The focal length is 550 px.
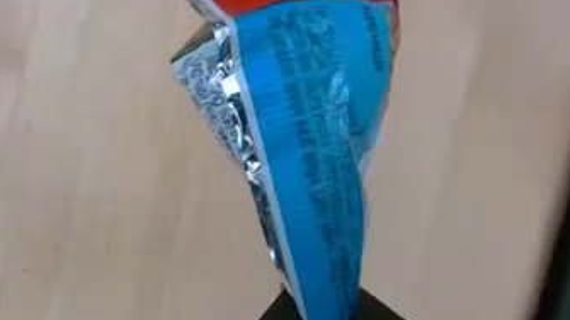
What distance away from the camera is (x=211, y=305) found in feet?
0.600

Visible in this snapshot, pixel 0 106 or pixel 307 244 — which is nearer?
pixel 307 244

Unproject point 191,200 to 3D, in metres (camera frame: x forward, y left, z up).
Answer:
(0.181, 0.031, -0.013)

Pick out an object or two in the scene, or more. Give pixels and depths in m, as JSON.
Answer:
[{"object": "blue granola bar", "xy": [303, 140], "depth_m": 0.079}]

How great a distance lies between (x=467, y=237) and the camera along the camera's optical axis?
20.3 centimetres

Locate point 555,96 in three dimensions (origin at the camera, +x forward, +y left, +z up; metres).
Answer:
(0.210, -0.098, 0.023)

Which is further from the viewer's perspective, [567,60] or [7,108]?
[567,60]

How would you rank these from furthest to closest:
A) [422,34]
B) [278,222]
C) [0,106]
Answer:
[422,34] > [0,106] > [278,222]

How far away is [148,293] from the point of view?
0.585ft

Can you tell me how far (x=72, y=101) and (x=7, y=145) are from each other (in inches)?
0.97

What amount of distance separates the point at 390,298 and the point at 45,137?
130mm

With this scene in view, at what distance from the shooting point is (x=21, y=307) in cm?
16.9

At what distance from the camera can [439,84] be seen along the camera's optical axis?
0.200 metres

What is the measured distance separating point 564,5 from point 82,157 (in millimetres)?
177

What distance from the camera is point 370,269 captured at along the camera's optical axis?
19.5 cm

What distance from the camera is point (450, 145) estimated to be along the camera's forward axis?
20.1 cm

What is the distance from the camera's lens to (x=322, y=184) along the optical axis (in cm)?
8.0
